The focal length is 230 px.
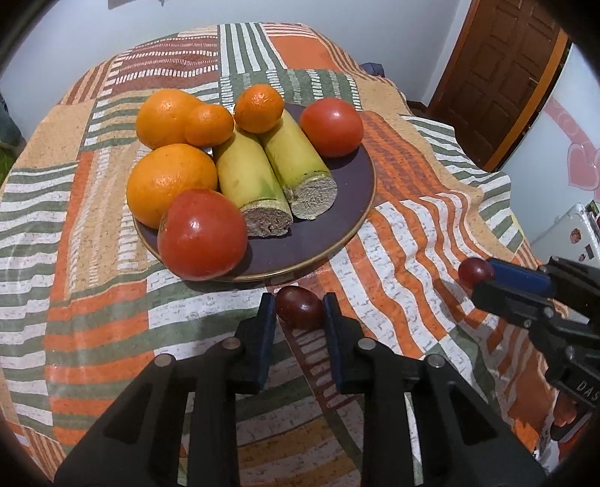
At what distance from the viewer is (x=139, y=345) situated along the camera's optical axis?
0.10m

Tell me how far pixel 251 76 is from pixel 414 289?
341 millimetres

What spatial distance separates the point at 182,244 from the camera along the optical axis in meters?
0.09

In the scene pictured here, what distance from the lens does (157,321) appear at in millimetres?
105

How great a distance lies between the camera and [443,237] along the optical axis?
154 mm

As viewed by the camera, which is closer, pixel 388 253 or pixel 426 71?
pixel 388 253

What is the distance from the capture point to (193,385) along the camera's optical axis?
6.2 cm

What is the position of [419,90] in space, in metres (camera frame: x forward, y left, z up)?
(1.523, -1.059, 1.348)

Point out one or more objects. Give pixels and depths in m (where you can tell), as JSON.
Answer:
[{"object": "dark purple plate", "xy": [319, 240], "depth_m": 0.136}, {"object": "brown door", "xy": [499, 71]}, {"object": "dark red grape", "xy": [300, 307], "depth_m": 0.110}]

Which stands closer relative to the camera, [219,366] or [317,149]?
[219,366]

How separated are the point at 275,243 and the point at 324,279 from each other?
3.7 cm

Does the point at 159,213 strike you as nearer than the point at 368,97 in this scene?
Yes

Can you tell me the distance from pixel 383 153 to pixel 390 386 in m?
0.20

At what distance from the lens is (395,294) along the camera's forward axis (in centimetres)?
12.9

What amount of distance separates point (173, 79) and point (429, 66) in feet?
6.72

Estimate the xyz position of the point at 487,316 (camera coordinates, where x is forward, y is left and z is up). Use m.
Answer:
(0.116, -0.131, -0.053)

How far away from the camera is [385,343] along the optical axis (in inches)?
4.32

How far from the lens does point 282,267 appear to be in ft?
0.40
